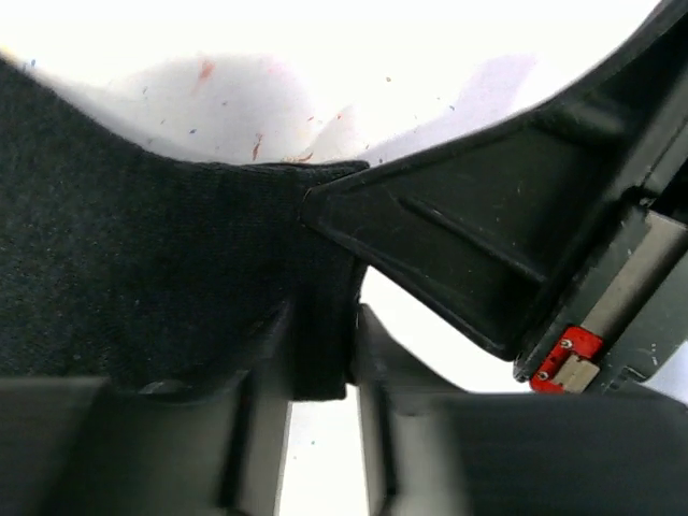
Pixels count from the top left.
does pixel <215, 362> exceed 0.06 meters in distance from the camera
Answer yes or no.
yes

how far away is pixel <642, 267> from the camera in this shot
Looks like 0.088 meters.

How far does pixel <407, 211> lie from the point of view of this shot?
Maybe 0.127 meters.

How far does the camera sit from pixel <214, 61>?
0.127 meters from the camera.

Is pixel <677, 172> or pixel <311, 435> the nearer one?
Pixel <677, 172>, I think.

